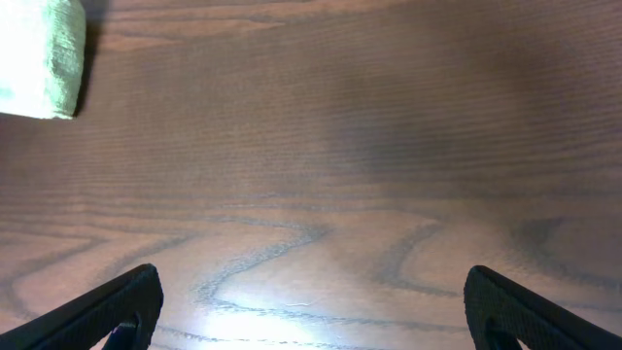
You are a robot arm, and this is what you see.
[request] vertical gripper-frame offset to the cloth located at <42, 23>, in cm? A rough figure will do.
[reply] up 8
[request] Is the cloth located at <42, 23> on the left or right of the gripper as seen in the photo?
[reply] left
[request] Please estimate how far the cloth located at <42, 23> lies ahead of the gripper tips along its pointing axis. I need it in cm. A rough figure will do. Leave out the unit.
[reply] 22
